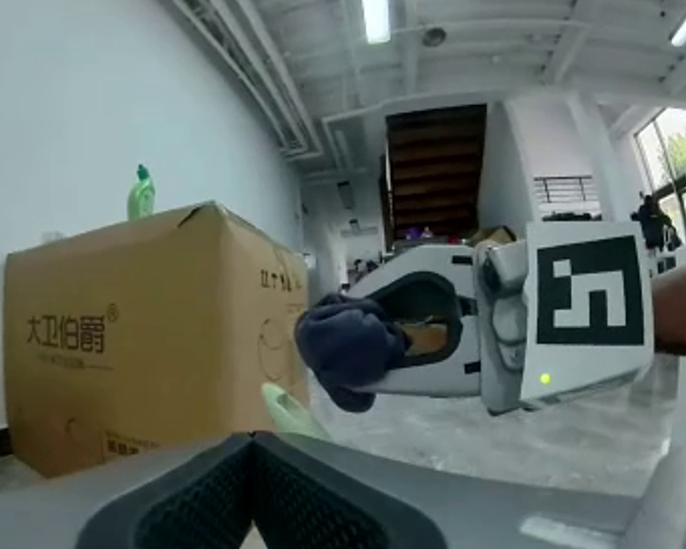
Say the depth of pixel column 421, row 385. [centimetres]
That's 19.3 centimetres.
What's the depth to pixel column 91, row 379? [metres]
About 0.446 metres from the camera.
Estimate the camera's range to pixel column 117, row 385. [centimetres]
It's about 43.8 centimetres away.
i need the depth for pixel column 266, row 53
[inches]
I'd estimate 83.6 inches.
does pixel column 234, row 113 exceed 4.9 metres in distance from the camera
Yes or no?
no
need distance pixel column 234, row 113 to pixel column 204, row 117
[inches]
approx 23.1 inches
